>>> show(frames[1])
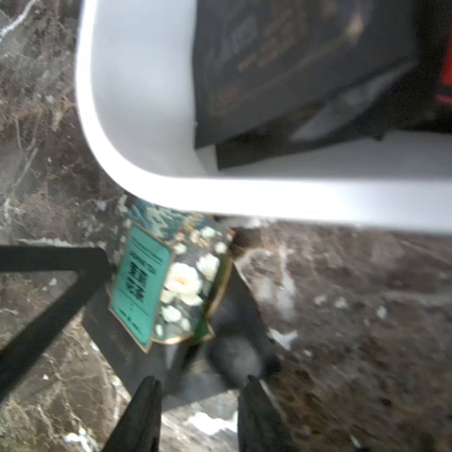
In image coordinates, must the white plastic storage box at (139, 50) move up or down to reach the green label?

down

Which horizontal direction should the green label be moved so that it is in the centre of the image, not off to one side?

right

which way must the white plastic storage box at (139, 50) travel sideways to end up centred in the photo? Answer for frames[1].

right

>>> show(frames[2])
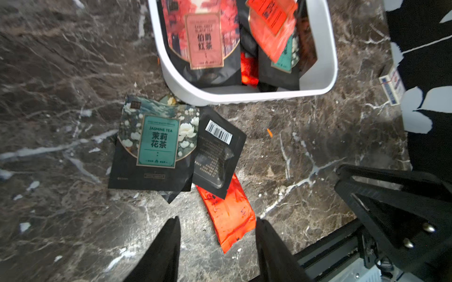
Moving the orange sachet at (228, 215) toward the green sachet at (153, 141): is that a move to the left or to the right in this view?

left

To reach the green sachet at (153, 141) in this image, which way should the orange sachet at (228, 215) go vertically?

up

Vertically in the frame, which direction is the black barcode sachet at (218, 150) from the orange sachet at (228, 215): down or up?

up

